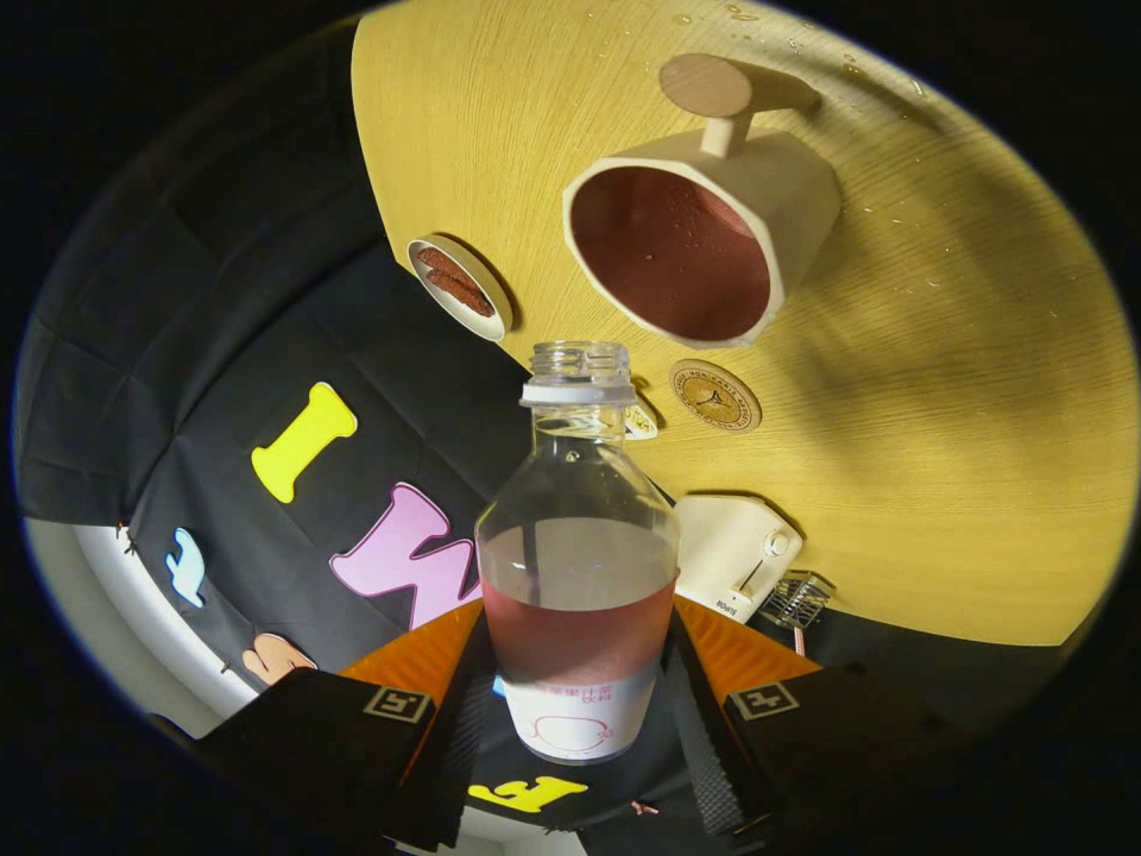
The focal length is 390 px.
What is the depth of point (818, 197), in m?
0.102
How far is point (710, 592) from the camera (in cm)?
41.1
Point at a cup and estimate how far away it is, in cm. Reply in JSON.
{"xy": [698, 212], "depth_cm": 17.1}
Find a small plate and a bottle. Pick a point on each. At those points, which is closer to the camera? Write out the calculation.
Small plate: at (481, 325), depth ≈ 57.5 cm
Bottle: at (577, 533), depth ≈ 9.7 cm
Compare the depths: 9.7 < 57.5
Closer: bottle
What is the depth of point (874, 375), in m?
0.200
